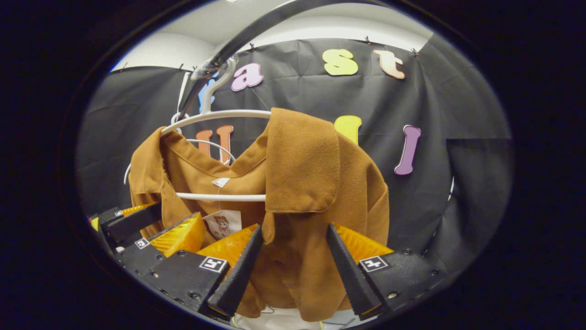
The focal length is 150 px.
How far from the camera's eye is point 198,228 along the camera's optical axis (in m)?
0.10

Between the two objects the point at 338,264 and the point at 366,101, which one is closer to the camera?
the point at 338,264

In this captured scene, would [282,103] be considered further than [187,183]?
Yes

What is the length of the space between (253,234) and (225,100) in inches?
37.95

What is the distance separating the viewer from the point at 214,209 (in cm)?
16.0

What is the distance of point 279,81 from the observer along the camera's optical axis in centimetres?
71.2

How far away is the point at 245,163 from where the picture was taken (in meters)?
0.16

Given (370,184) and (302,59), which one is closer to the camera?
(370,184)

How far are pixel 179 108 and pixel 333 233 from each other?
1.39 meters

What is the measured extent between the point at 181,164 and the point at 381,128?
773 millimetres

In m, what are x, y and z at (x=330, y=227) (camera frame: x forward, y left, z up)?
(0.126, -0.035, -0.063)

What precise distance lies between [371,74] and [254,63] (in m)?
0.74

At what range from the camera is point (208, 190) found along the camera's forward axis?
0.16m

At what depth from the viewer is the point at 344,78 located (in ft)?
2.07

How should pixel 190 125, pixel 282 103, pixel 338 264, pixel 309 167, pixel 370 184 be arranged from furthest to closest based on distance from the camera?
1. pixel 190 125
2. pixel 282 103
3. pixel 370 184
4. pixel 309 167
5. pixel 338 264

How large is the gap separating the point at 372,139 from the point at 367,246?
2.216 ft

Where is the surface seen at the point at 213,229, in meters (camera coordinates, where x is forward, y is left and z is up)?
(0.161, 0.110, -0.093)

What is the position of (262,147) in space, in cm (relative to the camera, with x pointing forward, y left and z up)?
(15.5, 3.5, 2.6)

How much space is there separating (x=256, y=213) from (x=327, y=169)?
0.10 m

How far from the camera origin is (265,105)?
0.74m

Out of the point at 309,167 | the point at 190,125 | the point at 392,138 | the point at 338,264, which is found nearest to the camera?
the point at 338,264

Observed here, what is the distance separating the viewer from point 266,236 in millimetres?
131

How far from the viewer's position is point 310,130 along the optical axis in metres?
0.13
